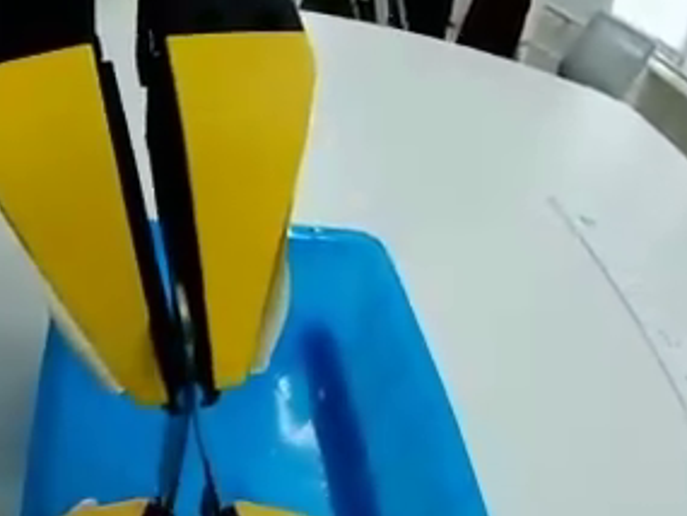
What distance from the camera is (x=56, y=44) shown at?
54mm

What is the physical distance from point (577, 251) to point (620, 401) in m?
0.139

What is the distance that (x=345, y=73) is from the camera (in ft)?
1.697

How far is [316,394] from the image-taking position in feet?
0.667

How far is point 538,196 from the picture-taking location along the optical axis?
16.55 inches

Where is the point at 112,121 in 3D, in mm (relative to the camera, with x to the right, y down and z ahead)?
(-28, -18, 57)

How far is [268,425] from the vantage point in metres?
0.185

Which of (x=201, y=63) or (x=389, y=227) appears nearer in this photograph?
(x=201, y=63)

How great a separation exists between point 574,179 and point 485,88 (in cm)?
21.0

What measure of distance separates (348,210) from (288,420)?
0.157 m

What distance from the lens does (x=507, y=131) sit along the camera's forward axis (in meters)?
0.526

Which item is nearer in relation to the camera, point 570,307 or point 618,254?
point 570,307

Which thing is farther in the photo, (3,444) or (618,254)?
(618,254)

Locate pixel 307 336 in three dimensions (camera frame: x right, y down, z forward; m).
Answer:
(-0.015, 0.034, 0.221)

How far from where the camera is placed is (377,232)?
30.6cm

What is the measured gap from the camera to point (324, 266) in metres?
0.208

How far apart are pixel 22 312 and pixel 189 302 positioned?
0.172m

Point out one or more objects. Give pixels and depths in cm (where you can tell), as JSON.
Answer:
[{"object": "tweezers", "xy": [179, 459]}, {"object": "blue container", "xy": [398, 485], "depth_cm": 16.2}]
